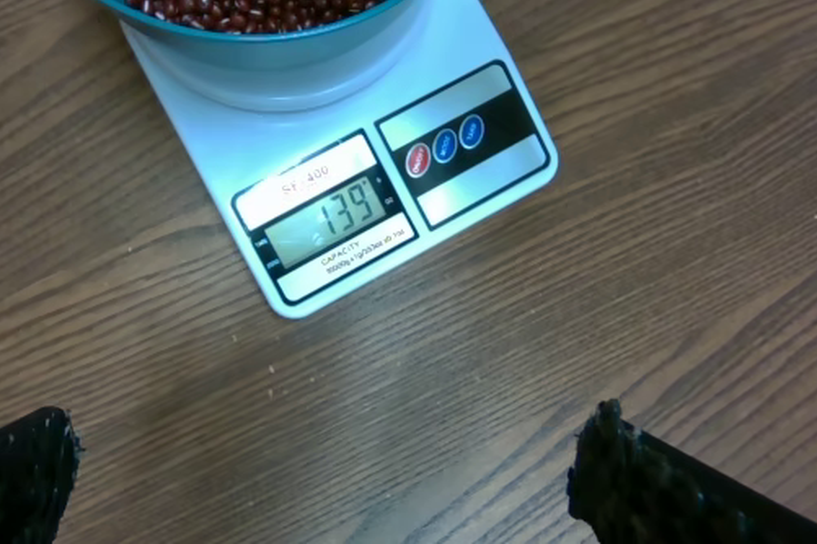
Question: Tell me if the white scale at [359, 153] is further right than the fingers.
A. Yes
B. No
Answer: A.

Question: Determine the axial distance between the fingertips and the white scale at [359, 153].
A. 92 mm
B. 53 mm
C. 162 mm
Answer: C.

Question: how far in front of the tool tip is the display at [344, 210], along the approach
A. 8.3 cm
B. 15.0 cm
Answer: B.

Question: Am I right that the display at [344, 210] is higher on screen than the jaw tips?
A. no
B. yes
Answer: B.

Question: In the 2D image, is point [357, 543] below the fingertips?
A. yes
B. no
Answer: A.

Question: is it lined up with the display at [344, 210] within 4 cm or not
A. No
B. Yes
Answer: B.

